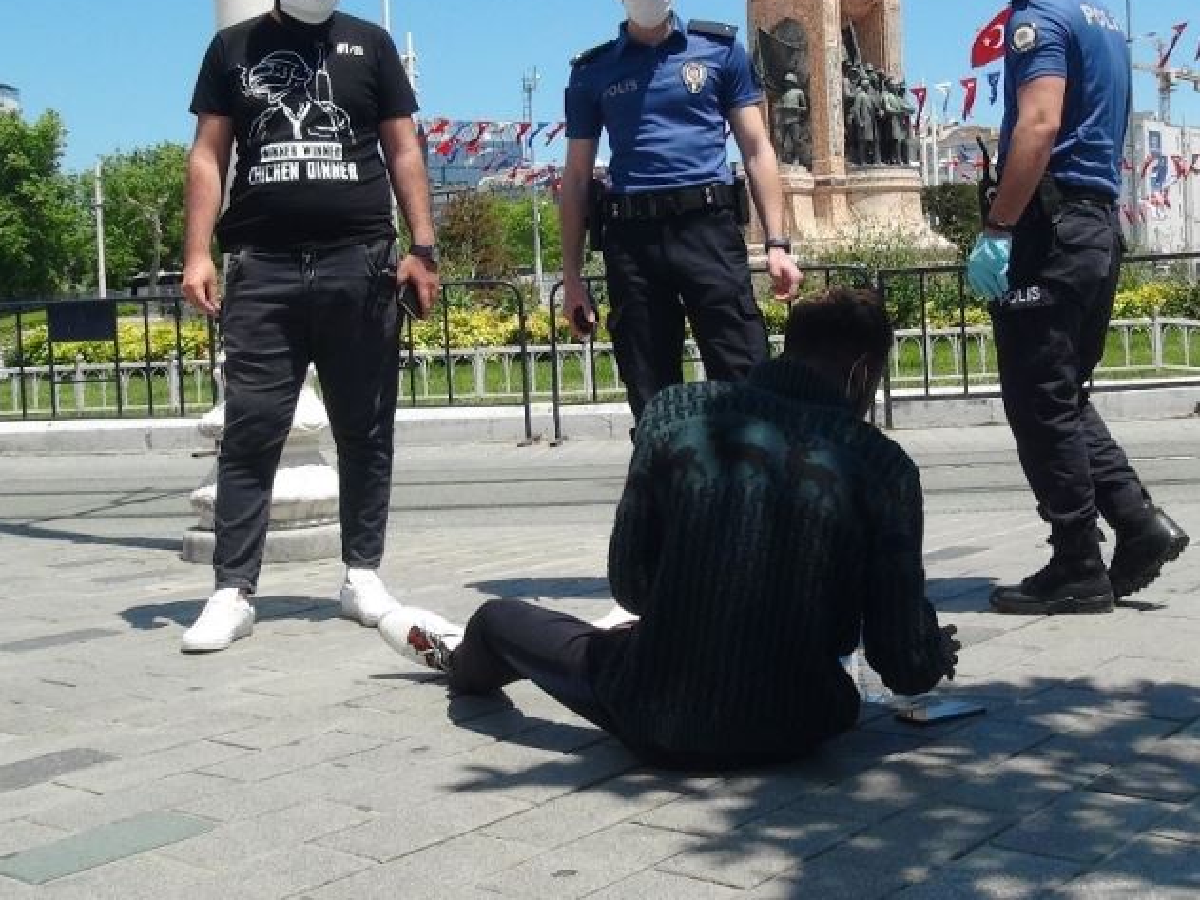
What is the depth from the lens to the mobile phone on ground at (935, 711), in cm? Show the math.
Opposite edges: (897, 718), (983, 705)
Actual size across the line of sight ≈ 18.8 cm
Apparent size = √((983 - 897)² + (718 - 705)²) = 87 px
Focal length ≈ 1600 px
Distance = focal length × actual size / apparent size = 1600 × 18.8 / 87 = 345.7 cm
